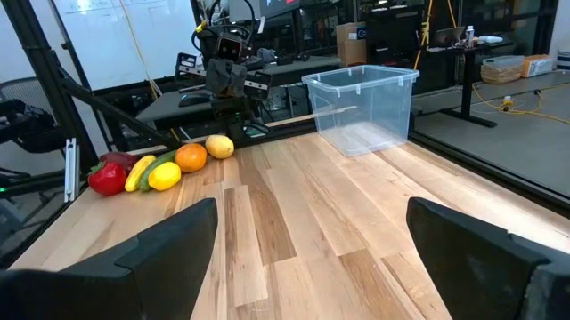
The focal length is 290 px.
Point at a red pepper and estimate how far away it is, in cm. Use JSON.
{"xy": [108, 176], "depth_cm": 58.0}
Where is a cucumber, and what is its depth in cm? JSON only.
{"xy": [166, 158], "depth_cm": 63.8}
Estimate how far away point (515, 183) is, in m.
0.409
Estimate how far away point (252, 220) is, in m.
0.441
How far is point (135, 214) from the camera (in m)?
0.510
